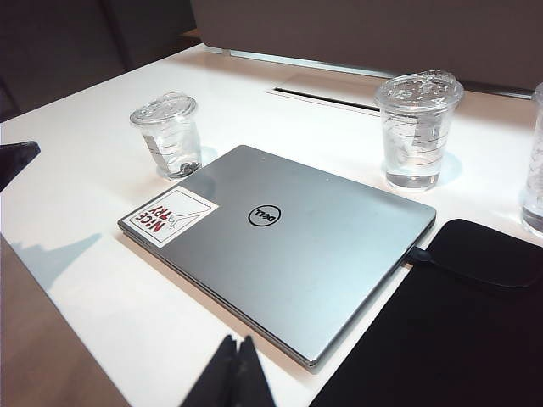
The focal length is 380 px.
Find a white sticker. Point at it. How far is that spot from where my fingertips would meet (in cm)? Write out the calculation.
Where the fingertips would meet: at (240, 352), depth ≈ 9.6 cm
White sticker: at (178, 209), depth ≈ 50.1 cm
Forward = object depth - fingertip depth = 50.1 - 9.6 = 40.5 cm
Right of the fingertips ≈ -11.8 cm
Down from the fingertips ≈ -2.7 cm
Distance = sqrt(forward^2 + right^2 + down^2) = sqrt(40.5^2 + (-11.8)^2 + (-2.7)^2) = 42.3 cm
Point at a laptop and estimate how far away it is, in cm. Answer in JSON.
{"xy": [291, 242], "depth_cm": 42.1}
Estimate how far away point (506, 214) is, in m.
0.437
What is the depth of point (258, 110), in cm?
76.9
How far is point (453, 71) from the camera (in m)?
0.696
